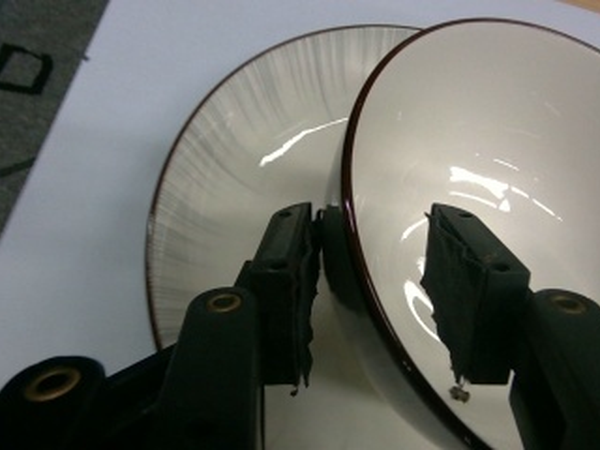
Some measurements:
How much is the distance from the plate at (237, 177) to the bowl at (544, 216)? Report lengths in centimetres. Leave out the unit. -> 11.3
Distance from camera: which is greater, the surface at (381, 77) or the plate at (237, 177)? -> plate at (237, 177)
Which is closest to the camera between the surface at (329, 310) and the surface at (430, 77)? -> surface at (430, 77)
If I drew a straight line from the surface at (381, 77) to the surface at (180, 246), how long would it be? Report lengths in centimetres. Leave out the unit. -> 7.1
